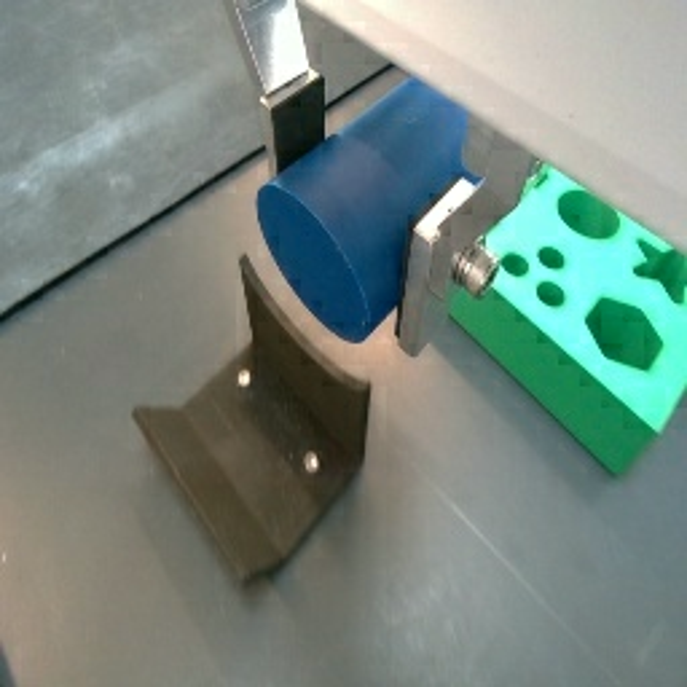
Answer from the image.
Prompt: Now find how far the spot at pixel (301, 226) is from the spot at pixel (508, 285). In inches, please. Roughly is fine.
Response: 9 in

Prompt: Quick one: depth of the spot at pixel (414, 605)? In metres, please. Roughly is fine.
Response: 0.26 m

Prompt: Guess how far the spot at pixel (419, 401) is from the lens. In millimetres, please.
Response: 327 mm

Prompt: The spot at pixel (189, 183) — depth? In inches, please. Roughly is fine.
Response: 17 in

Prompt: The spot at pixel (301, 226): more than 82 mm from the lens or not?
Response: Yes

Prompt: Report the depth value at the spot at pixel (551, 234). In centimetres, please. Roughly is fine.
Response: 35 cm

